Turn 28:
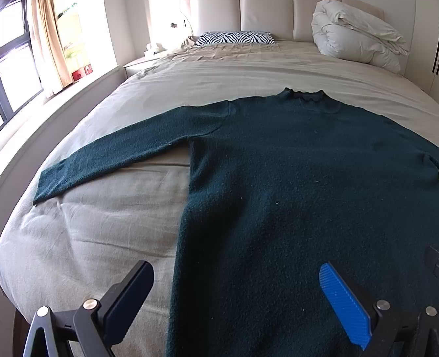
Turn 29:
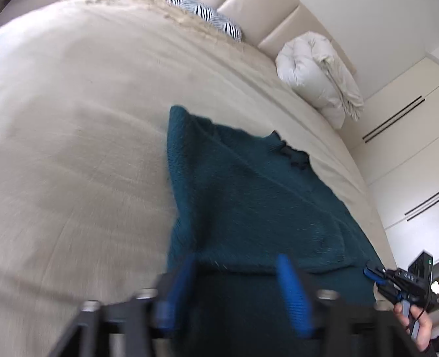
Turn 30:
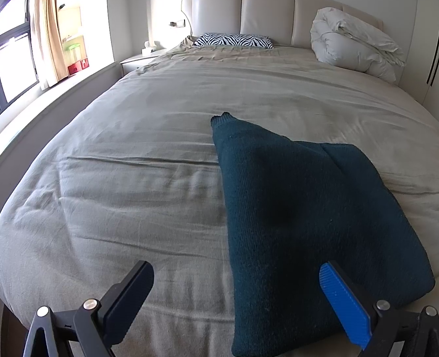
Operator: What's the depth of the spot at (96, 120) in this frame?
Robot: ~42.3 cm.
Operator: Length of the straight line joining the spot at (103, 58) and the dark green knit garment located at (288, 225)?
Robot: ~224.4 cm.
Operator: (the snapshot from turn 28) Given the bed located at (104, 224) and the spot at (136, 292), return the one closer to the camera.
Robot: The spot at (136, 292).
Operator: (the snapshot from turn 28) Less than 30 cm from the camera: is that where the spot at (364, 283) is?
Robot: Yes.
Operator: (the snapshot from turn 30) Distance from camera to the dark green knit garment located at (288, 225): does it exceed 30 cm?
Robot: No.
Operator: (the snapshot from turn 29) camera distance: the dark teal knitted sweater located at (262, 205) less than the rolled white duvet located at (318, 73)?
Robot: Yes.
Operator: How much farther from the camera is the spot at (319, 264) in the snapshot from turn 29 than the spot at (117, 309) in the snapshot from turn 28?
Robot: 14.7 cm.
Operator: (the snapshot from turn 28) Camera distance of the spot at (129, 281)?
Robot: ~8.0 cm.
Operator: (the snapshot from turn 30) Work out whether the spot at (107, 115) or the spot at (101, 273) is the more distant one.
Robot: The spot at (107, 115).
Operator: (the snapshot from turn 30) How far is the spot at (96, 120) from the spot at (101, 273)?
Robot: ~40.0 cm.
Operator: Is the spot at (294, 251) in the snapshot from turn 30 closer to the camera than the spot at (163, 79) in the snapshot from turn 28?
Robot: Yes.
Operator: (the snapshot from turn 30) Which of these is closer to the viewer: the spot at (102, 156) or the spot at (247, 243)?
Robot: The spot at (247, 243).
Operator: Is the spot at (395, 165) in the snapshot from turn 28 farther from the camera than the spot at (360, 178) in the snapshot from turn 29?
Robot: No.
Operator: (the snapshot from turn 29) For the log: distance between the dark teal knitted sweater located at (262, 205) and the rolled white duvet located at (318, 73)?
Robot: ~116.2 cm.
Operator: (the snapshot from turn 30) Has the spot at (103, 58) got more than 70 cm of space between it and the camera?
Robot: Yes.
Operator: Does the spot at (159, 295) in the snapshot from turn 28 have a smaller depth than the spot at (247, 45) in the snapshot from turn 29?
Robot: Yes.
